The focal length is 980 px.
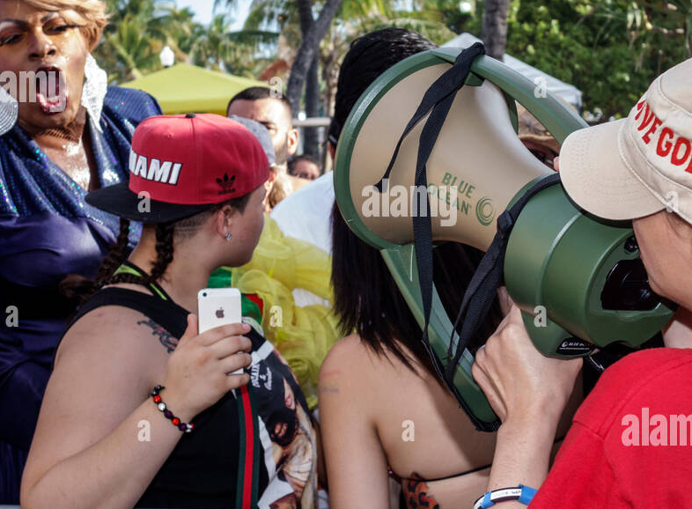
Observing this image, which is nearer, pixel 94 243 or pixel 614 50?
pixel 94 243

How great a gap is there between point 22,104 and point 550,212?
188 centimetres

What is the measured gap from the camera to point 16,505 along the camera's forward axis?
2384 millimetres

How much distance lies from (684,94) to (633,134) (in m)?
0.09

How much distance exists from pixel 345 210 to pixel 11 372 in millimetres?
1288

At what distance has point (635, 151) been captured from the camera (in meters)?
1.23

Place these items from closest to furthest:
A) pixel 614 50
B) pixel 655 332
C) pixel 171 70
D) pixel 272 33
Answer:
1. pixel 655 332
2. pixel 171 70
3. pixel 614 50
4. pixel 272 33

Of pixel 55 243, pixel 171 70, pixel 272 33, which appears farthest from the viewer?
pixel 272 33

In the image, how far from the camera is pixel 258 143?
7.70ft

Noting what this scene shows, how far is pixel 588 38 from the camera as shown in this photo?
24.8m

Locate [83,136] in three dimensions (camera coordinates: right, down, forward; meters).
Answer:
(-0.78, -0.35, 2.96)

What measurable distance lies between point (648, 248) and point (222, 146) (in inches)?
48.0

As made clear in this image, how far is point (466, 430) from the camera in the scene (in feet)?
6.64

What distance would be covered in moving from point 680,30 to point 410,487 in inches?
557

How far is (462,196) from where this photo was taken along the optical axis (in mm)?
1546

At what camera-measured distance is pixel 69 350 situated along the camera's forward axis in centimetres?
194

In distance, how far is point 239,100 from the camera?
5.34 m

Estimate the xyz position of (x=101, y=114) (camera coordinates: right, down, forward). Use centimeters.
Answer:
(-74, -42, 302)

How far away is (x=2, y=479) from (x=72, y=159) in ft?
2.98

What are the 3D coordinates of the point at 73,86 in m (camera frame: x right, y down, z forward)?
(-0.78, -0.48, 2.86)

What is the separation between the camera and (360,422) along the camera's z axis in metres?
2.05

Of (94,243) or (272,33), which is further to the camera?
(272,33)

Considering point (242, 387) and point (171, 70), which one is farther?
point (171, 70)
